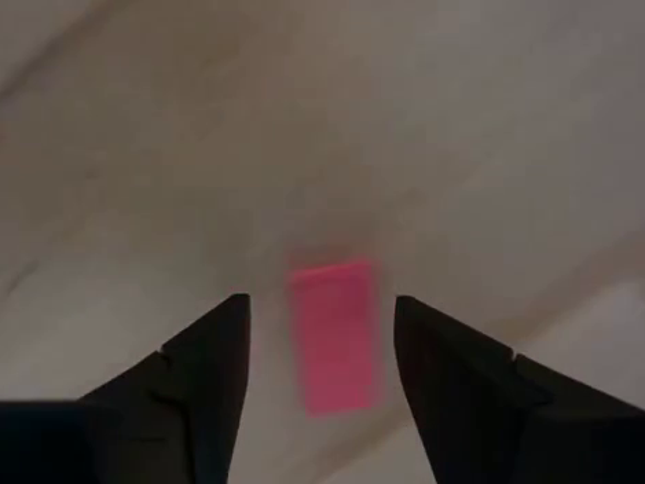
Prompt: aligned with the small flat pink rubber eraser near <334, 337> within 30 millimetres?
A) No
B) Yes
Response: B

